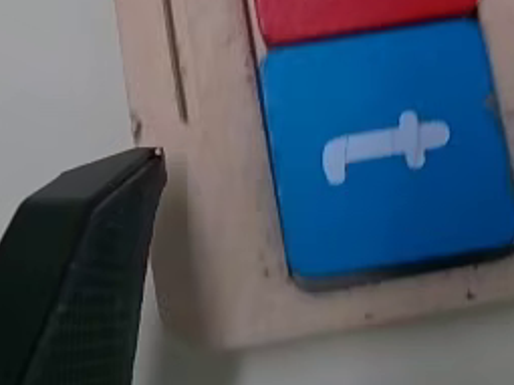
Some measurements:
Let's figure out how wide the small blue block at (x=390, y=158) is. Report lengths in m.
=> 0.032 m
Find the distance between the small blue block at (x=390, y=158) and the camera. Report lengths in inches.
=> 4.3 in
